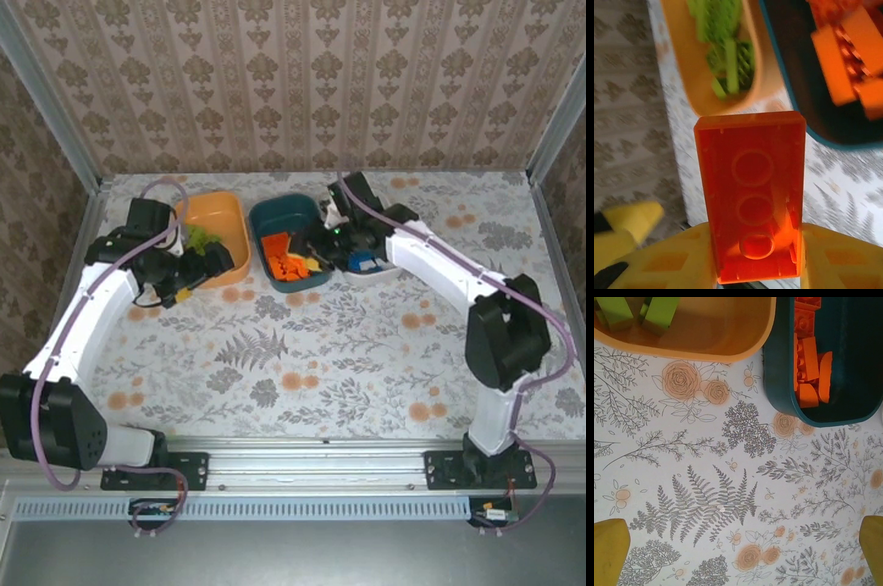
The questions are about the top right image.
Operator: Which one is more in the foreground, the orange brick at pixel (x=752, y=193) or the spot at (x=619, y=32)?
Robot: The orange brick at pixel (x=752, y=193), it seems.
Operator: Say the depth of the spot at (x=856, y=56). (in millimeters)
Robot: It's about 178 mm away.
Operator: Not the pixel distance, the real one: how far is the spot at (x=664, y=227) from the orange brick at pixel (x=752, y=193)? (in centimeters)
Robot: 69.5 cm
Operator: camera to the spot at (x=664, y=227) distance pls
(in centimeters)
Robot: Approximately 69.8 cm.
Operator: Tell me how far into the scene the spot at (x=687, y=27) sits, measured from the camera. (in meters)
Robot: It's roughly 0.345 m from the lens.
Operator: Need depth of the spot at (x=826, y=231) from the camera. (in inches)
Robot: 3.1 in, roughly.
